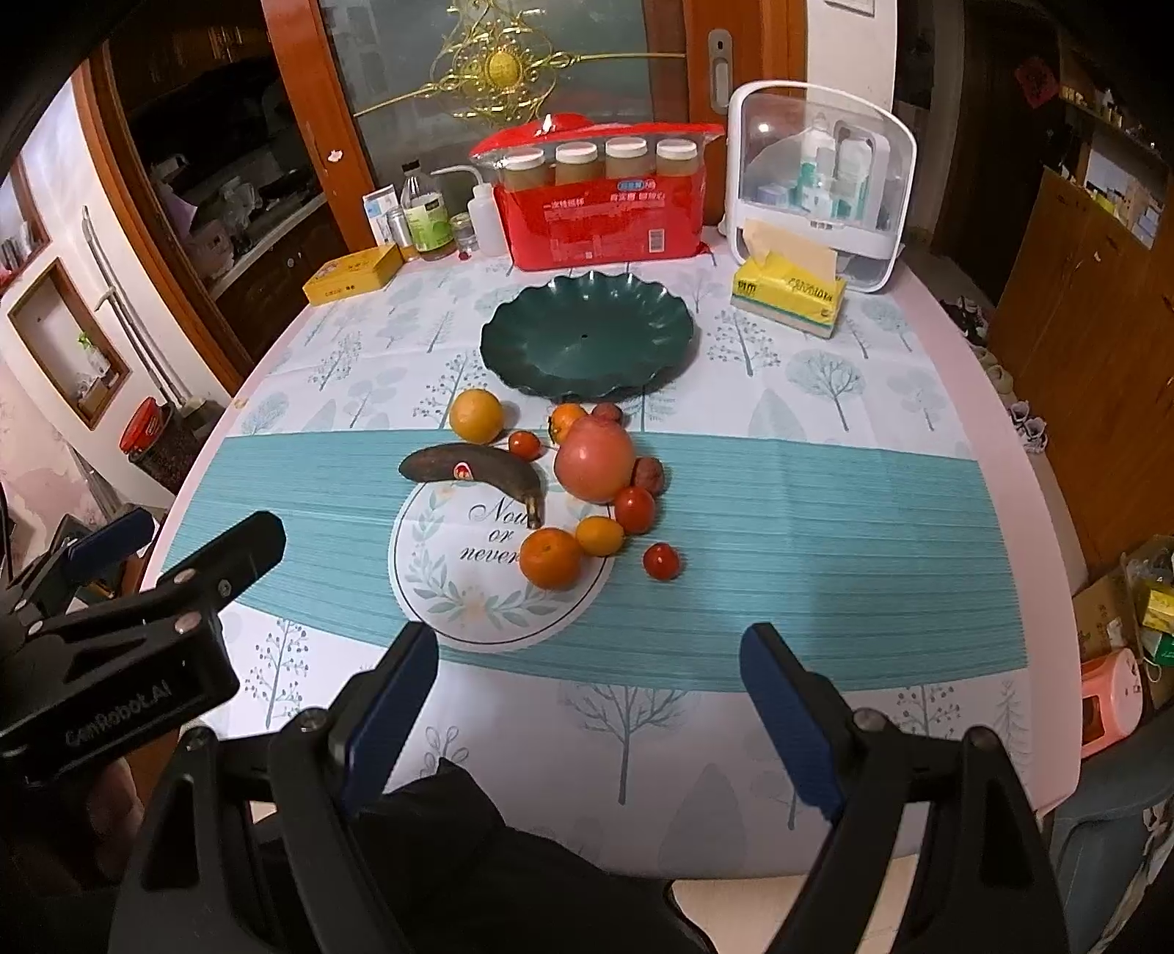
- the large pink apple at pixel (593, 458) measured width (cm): 6.1
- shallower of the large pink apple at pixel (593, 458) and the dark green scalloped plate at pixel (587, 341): large pink apple
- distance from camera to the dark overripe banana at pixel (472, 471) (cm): 38.4
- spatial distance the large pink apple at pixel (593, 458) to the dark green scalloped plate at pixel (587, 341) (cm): 21.6
